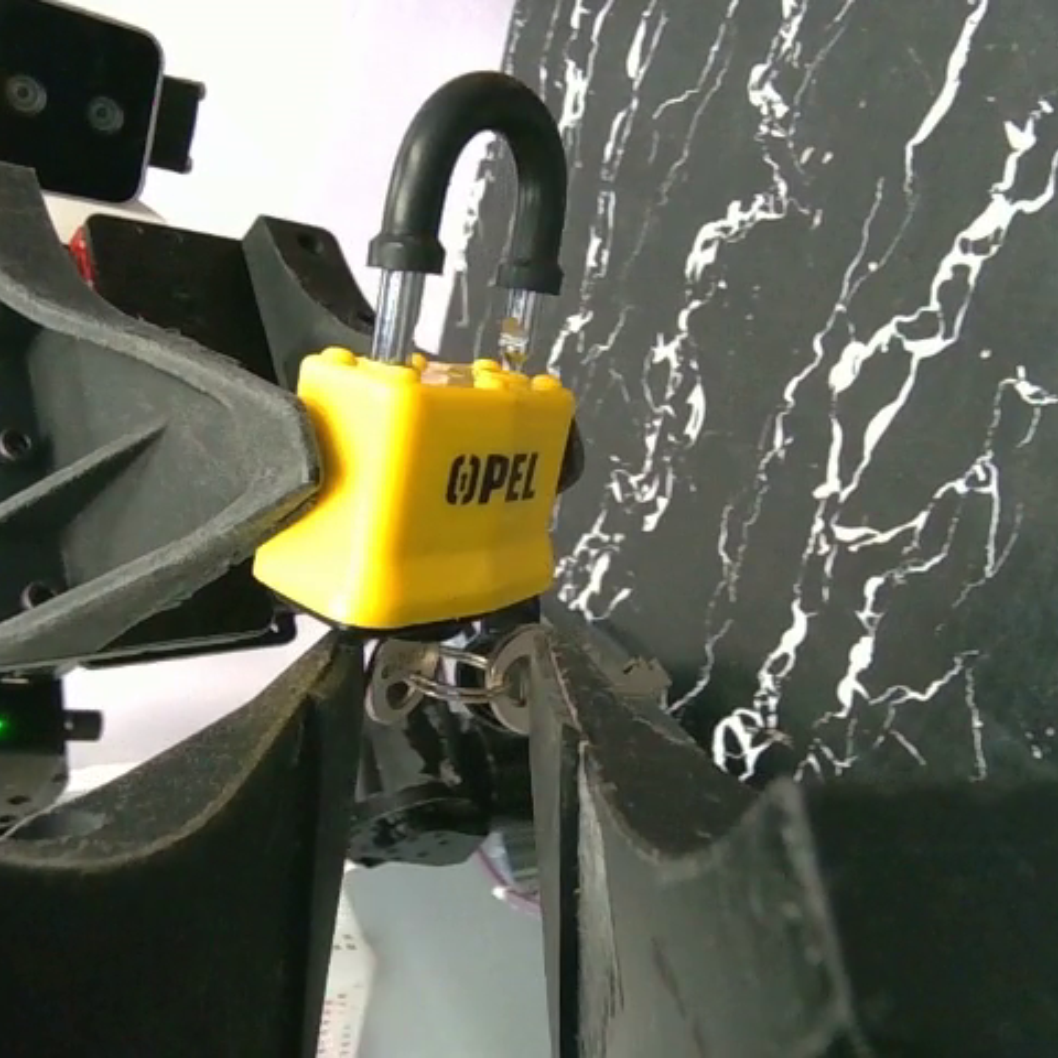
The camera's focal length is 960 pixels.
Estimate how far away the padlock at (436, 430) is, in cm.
13.3
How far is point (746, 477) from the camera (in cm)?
41.9
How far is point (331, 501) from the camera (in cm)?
13.0
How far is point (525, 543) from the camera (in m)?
0.148
